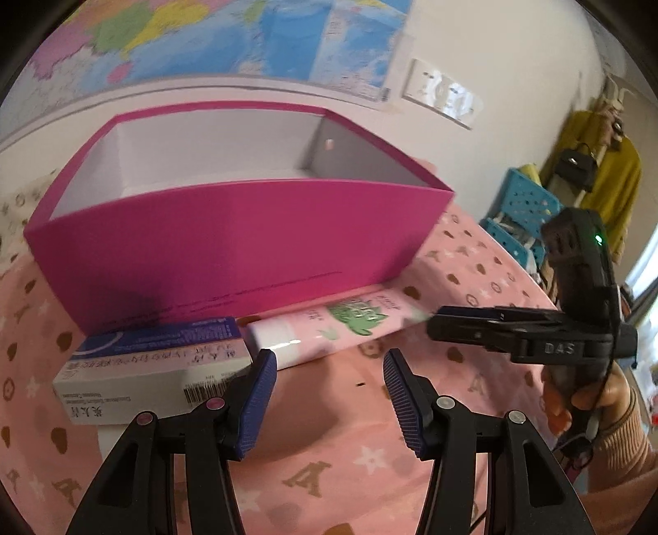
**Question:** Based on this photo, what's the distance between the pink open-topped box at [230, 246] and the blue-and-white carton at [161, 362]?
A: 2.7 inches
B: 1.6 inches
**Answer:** A

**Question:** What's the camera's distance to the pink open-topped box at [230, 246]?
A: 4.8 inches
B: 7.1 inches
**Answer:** A

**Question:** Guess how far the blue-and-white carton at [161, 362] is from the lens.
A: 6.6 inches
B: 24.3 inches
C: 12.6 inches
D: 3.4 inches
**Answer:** D

